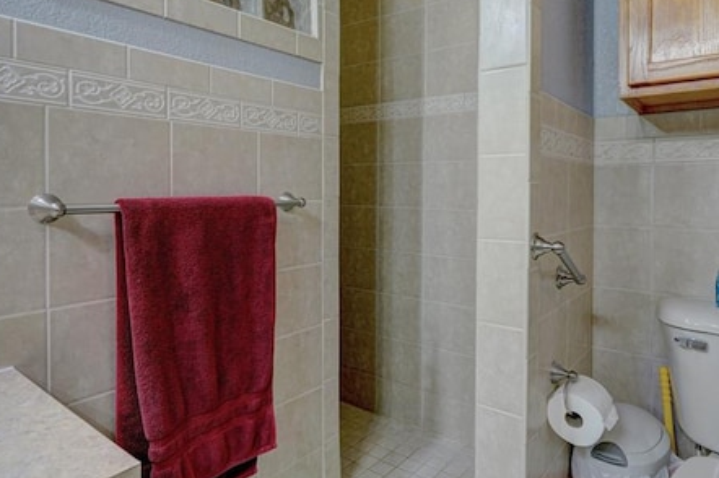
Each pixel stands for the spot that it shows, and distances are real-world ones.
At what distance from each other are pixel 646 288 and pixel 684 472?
53cm

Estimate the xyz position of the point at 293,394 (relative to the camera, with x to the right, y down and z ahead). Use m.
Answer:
(-0.18, 0.44, 1.31)

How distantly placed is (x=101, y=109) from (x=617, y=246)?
4.93 ft

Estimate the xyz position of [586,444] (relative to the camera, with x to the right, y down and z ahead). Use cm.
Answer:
(58, 51, 111)

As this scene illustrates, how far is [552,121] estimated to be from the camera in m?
1.13

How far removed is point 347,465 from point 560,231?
46.4 inches

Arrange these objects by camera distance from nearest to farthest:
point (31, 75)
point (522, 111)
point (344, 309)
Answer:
1. point (31, 75)
2. point (522, 111)
3. point (344, 309)

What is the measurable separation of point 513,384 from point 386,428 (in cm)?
112

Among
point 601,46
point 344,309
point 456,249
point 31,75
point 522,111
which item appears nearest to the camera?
point 31,75

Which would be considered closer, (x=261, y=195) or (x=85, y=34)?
(x=85, y=34)

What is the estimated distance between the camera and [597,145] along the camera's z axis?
1.44 meters

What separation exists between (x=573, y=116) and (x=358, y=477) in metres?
1.43

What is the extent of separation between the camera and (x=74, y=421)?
0.66 m

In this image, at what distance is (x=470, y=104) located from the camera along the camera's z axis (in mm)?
1720

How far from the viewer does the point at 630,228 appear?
1.39 meters

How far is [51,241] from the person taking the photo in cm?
86

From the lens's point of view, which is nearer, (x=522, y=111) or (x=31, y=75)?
(x=31, y=75)

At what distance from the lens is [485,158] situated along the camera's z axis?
103 cm

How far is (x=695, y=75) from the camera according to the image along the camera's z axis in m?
1.00

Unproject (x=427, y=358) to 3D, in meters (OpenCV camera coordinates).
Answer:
(0.30, 0.51, 1.95)

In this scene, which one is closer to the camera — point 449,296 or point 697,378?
point 697,378

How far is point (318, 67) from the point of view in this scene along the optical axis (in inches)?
51.1

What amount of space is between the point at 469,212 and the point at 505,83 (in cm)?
83
